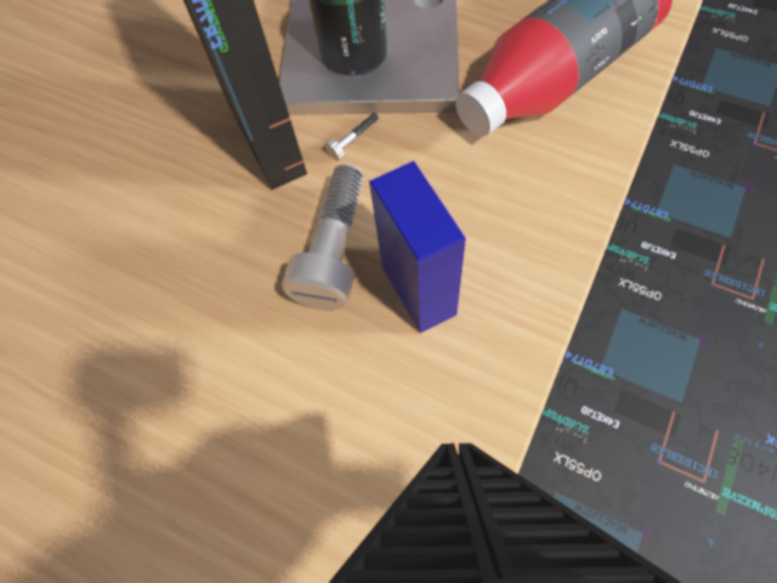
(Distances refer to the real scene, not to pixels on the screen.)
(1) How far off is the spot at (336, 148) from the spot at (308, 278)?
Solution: 4.3 inches.
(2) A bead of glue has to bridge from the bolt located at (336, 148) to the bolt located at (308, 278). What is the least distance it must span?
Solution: 0.8 inches.
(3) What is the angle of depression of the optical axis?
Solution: 65°.
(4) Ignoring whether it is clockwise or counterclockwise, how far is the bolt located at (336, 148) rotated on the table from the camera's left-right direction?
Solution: 45°.
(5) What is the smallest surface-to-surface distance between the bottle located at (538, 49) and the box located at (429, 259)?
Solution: 3.2 inches.
